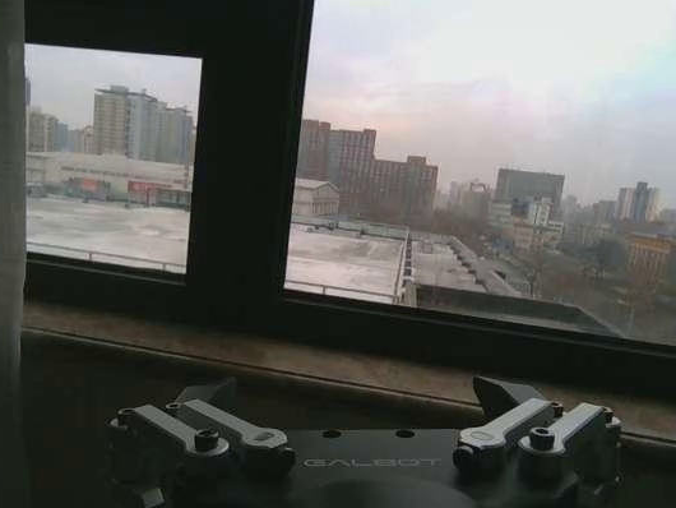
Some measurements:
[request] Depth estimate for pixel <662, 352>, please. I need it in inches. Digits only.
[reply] 20.8
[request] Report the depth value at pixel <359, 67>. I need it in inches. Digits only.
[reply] 21.9
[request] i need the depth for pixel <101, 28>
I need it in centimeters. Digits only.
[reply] 59.6
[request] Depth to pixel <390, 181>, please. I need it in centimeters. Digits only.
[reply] 56.4
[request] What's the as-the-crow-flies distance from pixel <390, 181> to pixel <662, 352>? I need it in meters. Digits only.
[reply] 0.339
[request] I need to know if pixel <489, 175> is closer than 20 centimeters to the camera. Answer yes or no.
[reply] No
